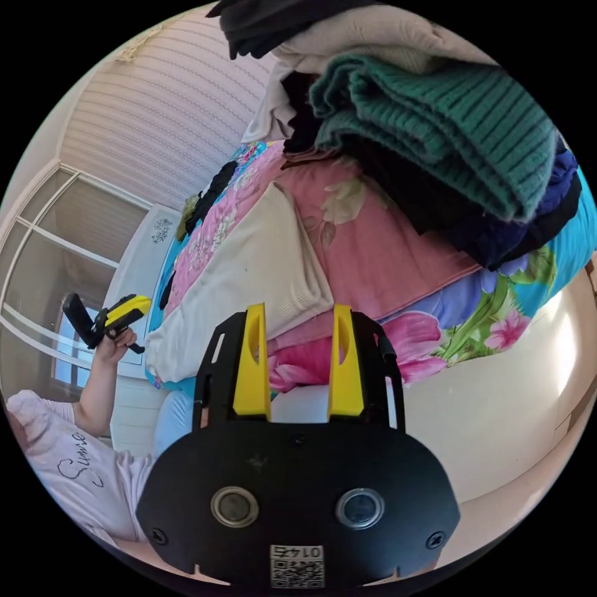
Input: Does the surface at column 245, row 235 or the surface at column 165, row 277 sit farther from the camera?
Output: the surface at column 165, row 277
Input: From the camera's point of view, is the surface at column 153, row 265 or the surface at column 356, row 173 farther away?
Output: the surface at column 153, row 265
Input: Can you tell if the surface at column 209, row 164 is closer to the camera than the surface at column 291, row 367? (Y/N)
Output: N
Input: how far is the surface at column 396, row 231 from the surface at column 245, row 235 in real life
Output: 259 millimeters
